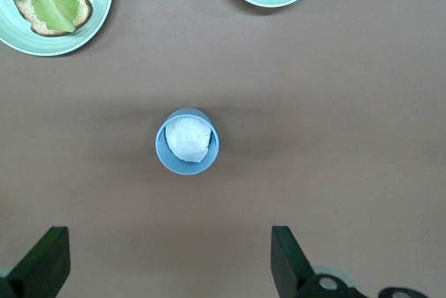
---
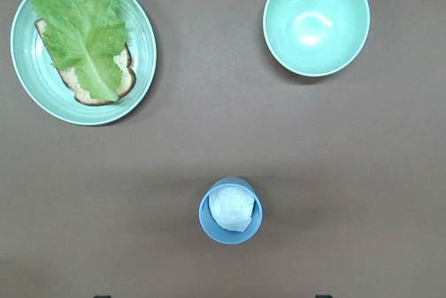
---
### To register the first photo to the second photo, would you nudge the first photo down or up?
Down.

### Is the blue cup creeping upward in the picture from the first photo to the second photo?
No.

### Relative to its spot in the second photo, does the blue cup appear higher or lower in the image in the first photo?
Higher.

